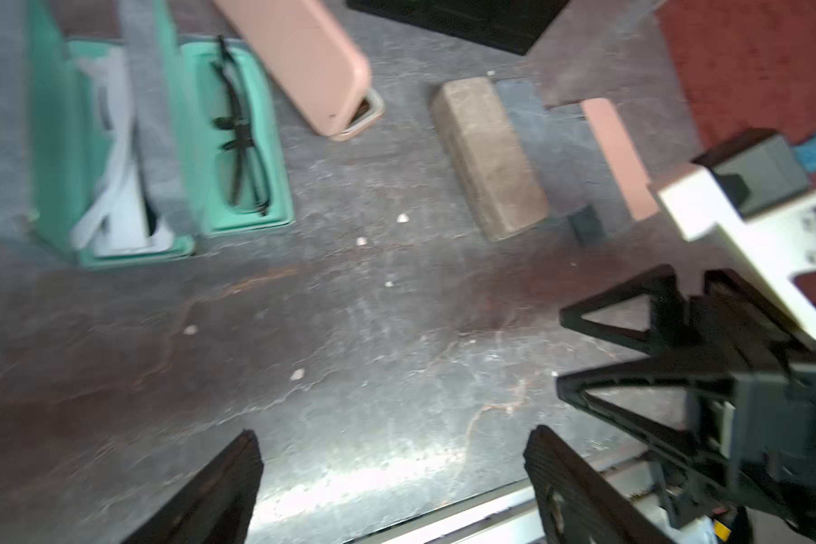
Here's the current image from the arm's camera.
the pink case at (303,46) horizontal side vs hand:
left
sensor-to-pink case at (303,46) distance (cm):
23.1
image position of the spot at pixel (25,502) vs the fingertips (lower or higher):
lower
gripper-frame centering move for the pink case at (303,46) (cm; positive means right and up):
(-6.9, 12.5)
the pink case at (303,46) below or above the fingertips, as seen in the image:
above
